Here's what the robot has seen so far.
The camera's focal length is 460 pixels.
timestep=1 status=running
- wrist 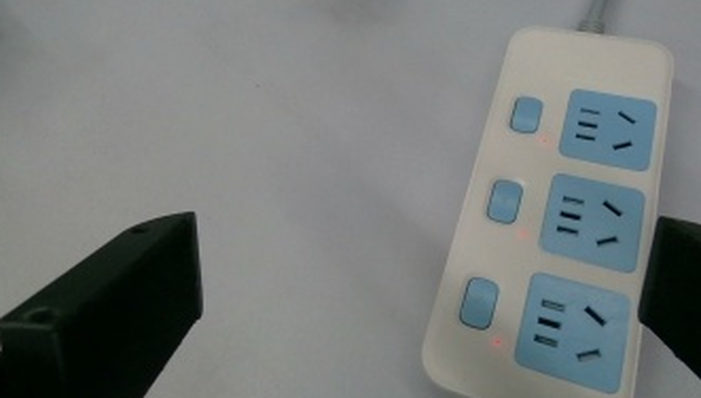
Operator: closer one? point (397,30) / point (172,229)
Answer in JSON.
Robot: {"result": "point (172,229)"}
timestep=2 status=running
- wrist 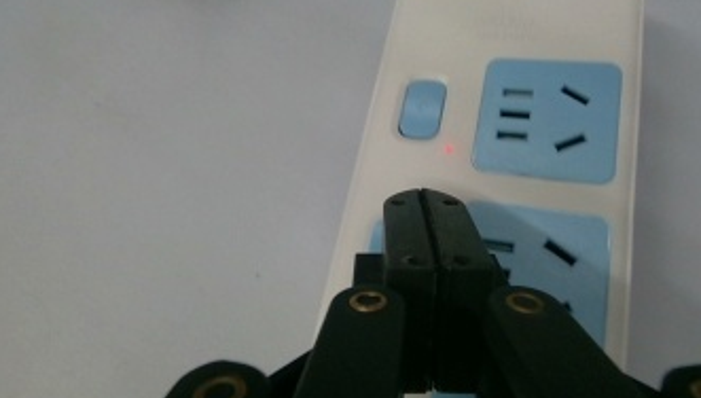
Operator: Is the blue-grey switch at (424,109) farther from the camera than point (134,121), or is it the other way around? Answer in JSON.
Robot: {"result": "point (134,121)"}
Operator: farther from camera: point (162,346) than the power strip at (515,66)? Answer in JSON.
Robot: {"result": true}
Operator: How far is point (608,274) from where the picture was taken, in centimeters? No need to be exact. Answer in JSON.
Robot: {"result_cm": 10}
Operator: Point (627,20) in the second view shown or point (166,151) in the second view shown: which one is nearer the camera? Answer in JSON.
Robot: {"result": "point (627,20) in the second view shown"}
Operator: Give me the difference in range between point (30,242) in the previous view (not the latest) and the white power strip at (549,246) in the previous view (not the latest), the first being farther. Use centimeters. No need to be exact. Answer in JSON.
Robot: {"result_cm": 9}
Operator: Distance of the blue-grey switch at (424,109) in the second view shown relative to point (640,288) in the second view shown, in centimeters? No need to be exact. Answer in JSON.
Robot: {"result_cm": 8}
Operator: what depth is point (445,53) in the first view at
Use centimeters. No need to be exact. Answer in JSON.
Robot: {"result_cm": 25}
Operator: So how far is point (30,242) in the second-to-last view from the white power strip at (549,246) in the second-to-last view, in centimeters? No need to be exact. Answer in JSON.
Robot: {"result_cm": 27}
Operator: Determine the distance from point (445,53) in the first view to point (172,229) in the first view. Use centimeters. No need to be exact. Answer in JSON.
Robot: {"result_cm": 20}
